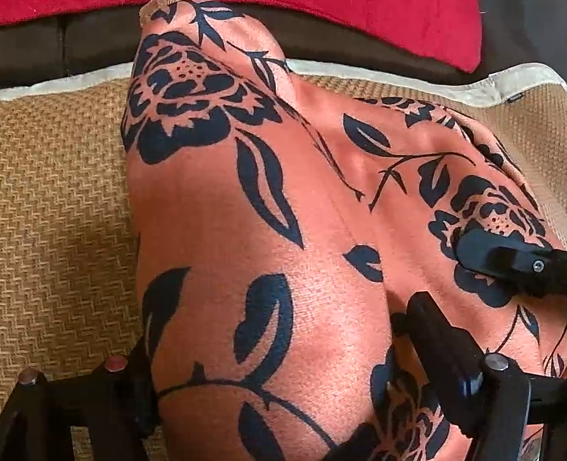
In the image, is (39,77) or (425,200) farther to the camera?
(39,77)

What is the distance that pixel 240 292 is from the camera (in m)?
0.070

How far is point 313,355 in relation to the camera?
68 mm

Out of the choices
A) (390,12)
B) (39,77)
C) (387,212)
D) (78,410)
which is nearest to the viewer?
(78,410)

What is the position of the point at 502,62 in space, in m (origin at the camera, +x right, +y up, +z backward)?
(0.460, 0.350, -0.520)

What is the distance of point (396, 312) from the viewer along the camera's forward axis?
106mm

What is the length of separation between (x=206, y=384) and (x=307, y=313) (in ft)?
0.089

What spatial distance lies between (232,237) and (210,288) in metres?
0.012

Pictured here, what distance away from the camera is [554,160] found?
46.2 centimetres

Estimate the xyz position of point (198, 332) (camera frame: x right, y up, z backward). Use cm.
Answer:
(-1.9, -2.2, -6.8)

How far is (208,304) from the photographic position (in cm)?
6.9

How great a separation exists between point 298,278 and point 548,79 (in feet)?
2.505

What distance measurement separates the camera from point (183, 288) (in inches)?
2.84

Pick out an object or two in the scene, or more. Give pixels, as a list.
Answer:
- woven tan seat mat [1, 217]

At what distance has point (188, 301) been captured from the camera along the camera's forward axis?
71 millimetres

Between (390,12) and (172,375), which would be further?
(390,12)

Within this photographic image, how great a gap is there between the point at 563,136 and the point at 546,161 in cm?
6.9

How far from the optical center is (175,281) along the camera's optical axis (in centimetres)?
7.3
